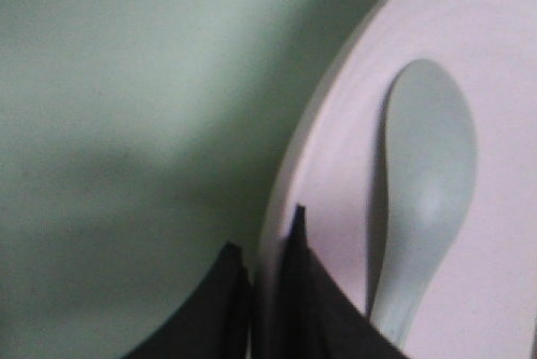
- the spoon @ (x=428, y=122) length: 79 millimetres
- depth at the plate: 185 millimetres
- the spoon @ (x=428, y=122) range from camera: 165 millimetres
